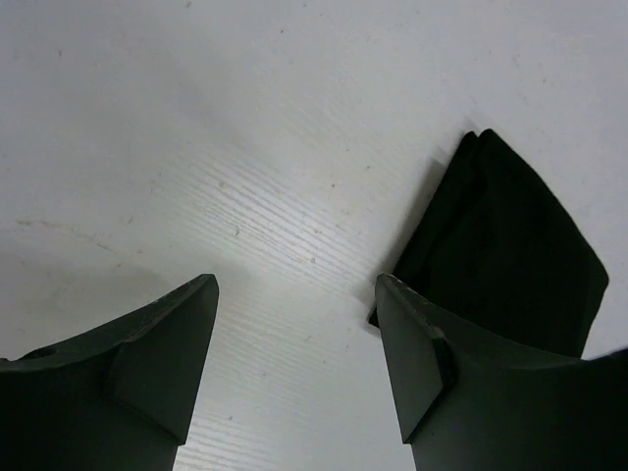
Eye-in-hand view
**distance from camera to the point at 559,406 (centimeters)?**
4.6 cm.

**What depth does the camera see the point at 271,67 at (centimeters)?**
The camera is 20.5 cm from the point at 271,67.

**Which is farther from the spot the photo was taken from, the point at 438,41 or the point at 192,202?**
The point at 438,41 is the more distant one.

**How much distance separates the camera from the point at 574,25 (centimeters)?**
I'd say 34.9 cm.

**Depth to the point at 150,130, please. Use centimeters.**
Maybe 17.6 cm.

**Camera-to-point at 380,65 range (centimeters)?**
Approximately 24.0 cm.

